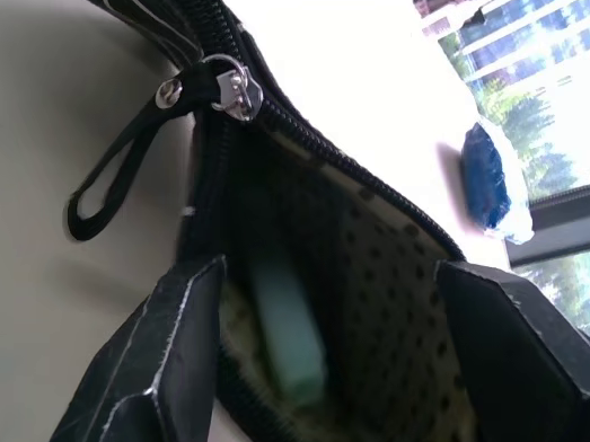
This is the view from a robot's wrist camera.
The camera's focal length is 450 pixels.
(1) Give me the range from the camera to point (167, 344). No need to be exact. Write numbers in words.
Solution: six centimetres
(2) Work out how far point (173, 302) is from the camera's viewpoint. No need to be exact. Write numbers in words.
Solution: seven centimetres
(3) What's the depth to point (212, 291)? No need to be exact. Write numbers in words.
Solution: nine centimetres
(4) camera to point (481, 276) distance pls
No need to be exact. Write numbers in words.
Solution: eight centimetres
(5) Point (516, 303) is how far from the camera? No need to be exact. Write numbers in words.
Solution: seven centimetres
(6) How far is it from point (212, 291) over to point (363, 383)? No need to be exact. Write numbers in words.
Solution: eight centimetres
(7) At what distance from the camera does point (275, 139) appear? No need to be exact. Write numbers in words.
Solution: eleven centimetres
